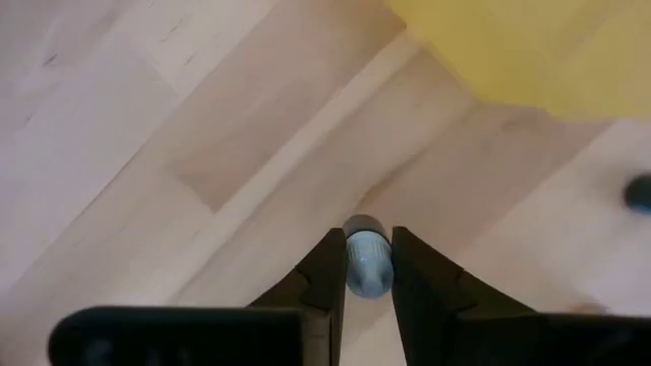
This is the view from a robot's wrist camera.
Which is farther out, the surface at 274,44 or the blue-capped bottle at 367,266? Between the blue-capped bottle at 367,266 and the surface at 274,44, the one that lies farther from the camera is the surface at 274,44.
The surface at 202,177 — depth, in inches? The picture puts the surface at 202,177 at a depth of 6.1 inches.
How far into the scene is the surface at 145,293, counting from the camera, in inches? The estimated depth of the surface at 145,293 from the camera is 6.3 inches.
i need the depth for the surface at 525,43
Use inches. From the lens, the surface at 525,43 is about 5.7 inches away.
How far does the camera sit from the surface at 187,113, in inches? From the lens, the surface at 187,113 is about 5.9 inches away.
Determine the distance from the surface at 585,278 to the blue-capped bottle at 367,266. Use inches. The segment joining the surface at 585,278 and the blue-capped bottle at 367,266 has a length of 5.2 inches.
